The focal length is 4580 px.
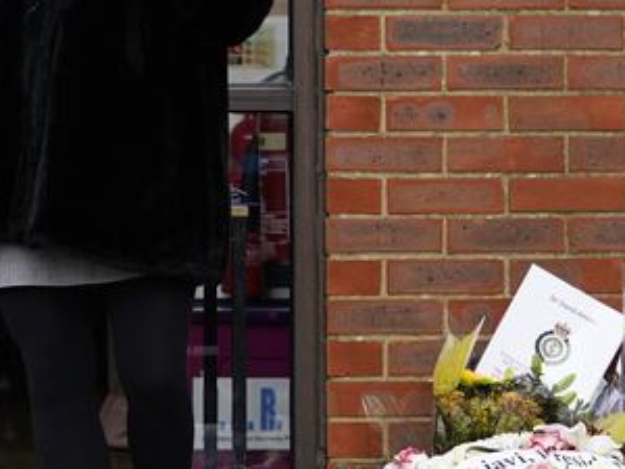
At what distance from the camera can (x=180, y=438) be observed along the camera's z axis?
9.13 meters

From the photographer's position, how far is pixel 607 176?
33.0ft

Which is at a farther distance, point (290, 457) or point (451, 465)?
point (290, 457)

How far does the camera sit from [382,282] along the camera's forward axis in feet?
32.8

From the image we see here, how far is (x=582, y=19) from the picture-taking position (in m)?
10.0

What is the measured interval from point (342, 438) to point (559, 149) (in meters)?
0.79

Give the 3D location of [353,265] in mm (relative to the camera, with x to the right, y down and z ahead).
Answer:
(89, 68, 9984)

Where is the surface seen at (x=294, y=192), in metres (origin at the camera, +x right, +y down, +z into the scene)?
(-0.04, -0.09, 10.24)

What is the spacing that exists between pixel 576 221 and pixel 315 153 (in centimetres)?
61

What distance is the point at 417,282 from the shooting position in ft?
32.8

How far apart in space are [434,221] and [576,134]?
14.5 inches

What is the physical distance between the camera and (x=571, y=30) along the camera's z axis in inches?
395

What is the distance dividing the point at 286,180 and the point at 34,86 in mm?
1379

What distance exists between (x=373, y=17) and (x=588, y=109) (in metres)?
0.52

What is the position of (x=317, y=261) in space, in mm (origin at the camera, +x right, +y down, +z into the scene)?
(12, 60, 10219)

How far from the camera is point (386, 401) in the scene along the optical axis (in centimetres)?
998

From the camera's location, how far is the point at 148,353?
29.7 ft

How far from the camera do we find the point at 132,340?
9075 mm

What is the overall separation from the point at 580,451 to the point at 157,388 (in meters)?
0.84
